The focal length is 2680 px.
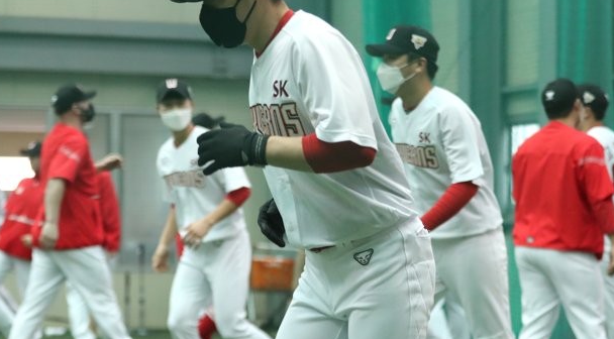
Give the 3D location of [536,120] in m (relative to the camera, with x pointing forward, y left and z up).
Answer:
(24.72, -2.12, 0.45)

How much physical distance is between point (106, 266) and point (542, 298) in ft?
15.9

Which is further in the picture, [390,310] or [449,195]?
[449,195]

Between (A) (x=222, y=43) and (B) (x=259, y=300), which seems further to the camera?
(B) (x=259, y=300)

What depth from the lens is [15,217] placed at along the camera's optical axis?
92.2 ft

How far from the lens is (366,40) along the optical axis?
23734 mm

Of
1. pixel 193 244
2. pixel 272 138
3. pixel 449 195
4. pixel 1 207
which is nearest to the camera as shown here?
pixel 272 138

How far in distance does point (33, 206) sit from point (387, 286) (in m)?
19.6

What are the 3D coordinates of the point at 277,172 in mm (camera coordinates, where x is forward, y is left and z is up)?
(8493, 94, -8)

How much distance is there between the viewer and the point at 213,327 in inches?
715

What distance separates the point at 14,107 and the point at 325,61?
2801 centimetres

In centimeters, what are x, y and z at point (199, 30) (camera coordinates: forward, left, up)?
(3603, 144, 186)

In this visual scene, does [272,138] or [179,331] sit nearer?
[272,138]

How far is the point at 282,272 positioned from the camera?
112 ft

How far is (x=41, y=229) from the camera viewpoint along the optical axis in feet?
62.9

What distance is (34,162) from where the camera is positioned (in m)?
27.7

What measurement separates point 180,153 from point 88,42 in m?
17.9

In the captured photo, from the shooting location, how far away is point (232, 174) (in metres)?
17.2

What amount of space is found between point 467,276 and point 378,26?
1065 cm

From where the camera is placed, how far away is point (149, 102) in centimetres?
3645

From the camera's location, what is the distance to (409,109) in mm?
13379

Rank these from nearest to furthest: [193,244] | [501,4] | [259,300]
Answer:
[193,244], [501,4], [259,300]

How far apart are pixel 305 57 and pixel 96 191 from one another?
12.3 m
